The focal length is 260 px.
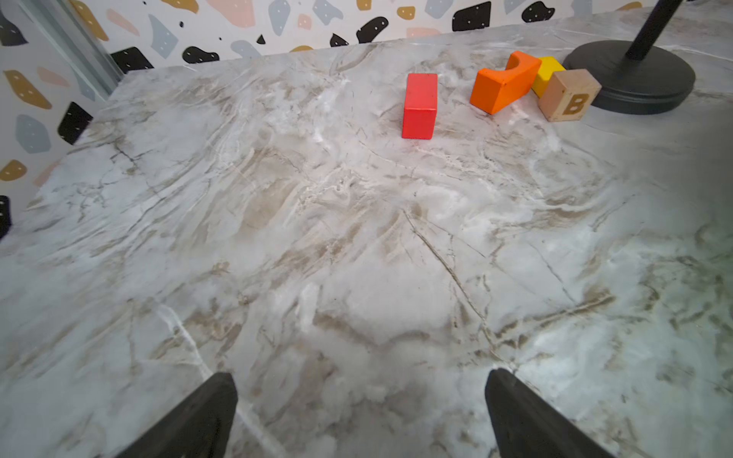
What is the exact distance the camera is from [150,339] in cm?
15.4

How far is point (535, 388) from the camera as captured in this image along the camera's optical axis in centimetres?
13.0

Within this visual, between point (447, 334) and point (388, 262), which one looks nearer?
point (447, 334)

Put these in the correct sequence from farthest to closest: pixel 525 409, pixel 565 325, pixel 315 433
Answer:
pixel 565 325 → pixel 315 433 → pixel 525 409

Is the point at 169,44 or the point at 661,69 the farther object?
the point at 169,44

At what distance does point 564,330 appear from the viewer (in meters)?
0.145

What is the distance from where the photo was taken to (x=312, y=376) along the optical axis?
0.139m

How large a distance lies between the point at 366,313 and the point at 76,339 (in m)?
0.178

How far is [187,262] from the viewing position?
181 mm

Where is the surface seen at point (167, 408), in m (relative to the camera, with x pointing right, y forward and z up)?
(-0.103, 0.134, -0.084)

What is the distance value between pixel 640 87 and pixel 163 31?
537 mm

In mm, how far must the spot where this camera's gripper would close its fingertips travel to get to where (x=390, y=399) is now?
48

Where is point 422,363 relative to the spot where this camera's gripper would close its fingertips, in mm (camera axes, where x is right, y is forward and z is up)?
(32, 44, -14)

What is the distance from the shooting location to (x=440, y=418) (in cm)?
12.6

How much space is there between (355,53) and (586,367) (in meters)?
0.384

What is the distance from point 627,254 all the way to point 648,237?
0.023 meters

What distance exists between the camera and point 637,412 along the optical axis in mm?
123

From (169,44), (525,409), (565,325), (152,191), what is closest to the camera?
(525,409)

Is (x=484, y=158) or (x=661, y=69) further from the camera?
(x=661, y=69)

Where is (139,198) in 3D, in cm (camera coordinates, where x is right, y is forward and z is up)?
(-19.0, 21.8, 3.0)

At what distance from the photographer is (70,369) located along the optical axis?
0.482 ft

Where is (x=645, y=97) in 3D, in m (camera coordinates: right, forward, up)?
(0.258, 0.234, 0.119)

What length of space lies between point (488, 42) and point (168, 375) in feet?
1.525

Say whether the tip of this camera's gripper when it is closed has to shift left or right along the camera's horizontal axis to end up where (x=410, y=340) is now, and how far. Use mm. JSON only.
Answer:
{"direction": "right", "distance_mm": 27}

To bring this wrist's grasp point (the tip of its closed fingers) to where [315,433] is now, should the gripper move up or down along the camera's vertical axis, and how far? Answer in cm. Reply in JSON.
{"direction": "down", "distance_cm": 4.0}

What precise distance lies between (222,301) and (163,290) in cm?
4.4

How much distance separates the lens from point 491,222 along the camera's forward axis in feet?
0.612
